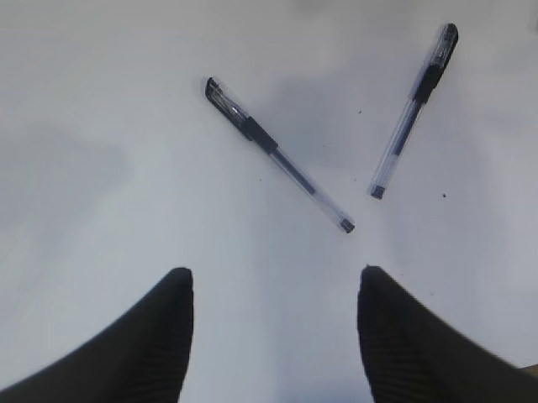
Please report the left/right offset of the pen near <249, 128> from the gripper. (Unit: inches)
Left 0.7 in
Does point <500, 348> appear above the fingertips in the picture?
No
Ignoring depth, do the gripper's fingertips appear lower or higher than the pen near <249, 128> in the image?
Lower
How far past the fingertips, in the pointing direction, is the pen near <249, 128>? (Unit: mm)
Approximately 192 mm
